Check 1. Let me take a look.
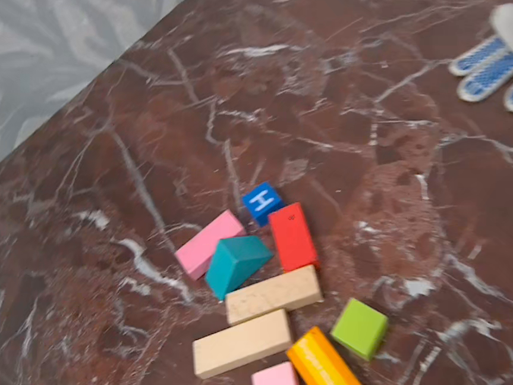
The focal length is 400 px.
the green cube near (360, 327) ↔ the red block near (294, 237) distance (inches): 3.7
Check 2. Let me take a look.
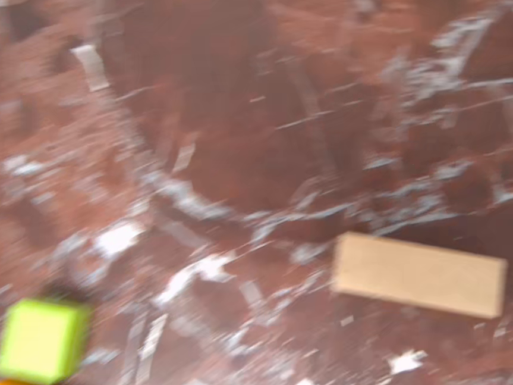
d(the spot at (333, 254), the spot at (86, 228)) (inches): 5.2
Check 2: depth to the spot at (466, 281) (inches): 6.8
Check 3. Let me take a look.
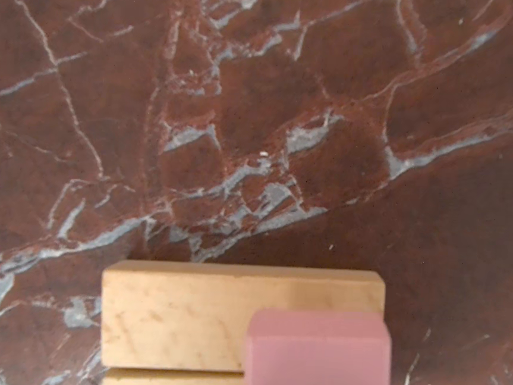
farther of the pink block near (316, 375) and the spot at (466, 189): spot at (466, 189)
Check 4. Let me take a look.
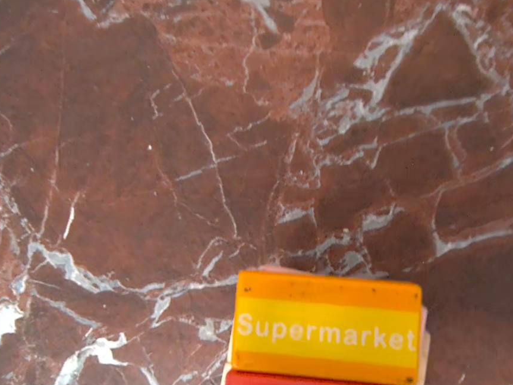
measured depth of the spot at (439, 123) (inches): 6.4
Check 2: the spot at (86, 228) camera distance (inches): 9.0
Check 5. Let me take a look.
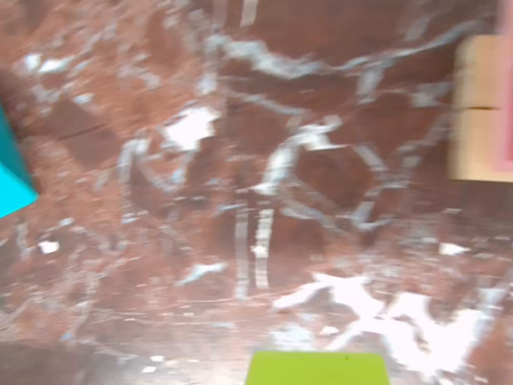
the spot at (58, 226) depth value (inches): 7.3
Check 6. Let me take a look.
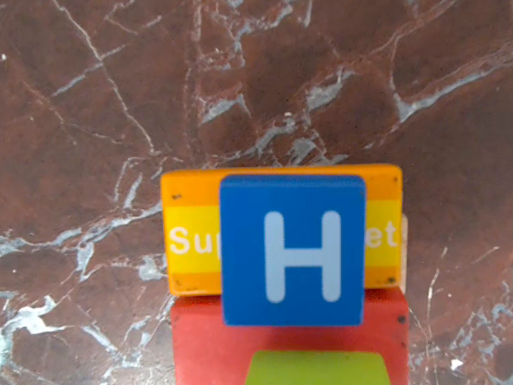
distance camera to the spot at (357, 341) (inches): 3.8
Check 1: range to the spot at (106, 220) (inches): 18.1
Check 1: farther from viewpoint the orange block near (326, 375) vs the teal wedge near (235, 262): teal wedge
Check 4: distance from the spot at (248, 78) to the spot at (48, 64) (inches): 3.8
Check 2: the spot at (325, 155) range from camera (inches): 8.2
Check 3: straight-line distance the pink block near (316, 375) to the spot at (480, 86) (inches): 3.6
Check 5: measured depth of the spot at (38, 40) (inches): 7.2
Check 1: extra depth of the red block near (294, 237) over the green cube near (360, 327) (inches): 2.5
